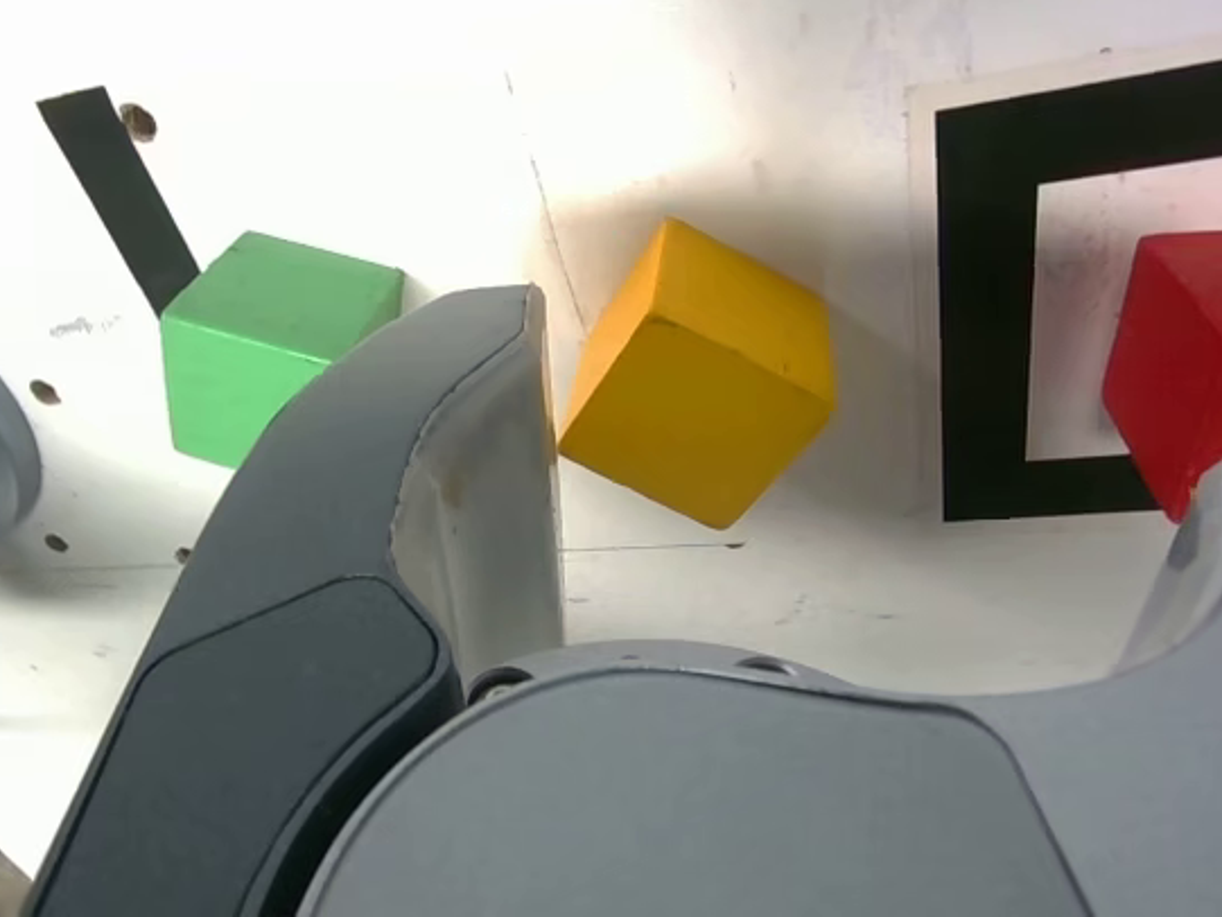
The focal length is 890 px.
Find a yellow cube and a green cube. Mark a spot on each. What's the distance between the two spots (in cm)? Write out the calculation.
Yellow cube: at (696, 403), depth ≈ 16.5 cm
Green cube: at (263, 337), depth ≈ 17.9 cm
Gap in the image plane ≈ 8.6 cm
Depth gap = 17.9 − 16.5 = 1.4 cm
Straight-line distance = √(gap in the image plane² + depth gap²) = √(8.6² + 1.4²) = 8.7 cm
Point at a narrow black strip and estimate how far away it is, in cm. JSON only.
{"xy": [116, 197], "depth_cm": 21.3}
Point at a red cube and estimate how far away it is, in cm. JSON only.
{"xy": [1200, 394], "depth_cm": 15.1}
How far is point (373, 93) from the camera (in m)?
0.18
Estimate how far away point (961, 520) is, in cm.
22.0
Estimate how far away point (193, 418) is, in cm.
19.3
